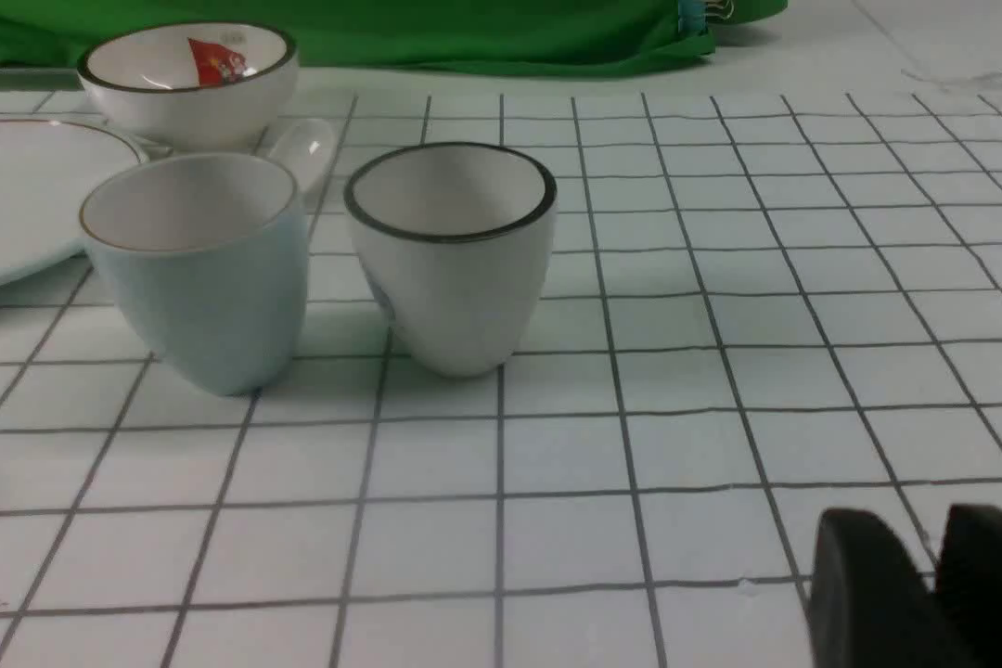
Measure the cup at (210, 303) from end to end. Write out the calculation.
Real size ≈ 9.2 cm
Edge pixels: (177, 157), (231, 393)
Apparent size = √((231 − 177)² + (393 − 157)²) = 242 px
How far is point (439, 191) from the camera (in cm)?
33.8
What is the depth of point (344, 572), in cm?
26.5
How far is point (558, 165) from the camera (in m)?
0.49
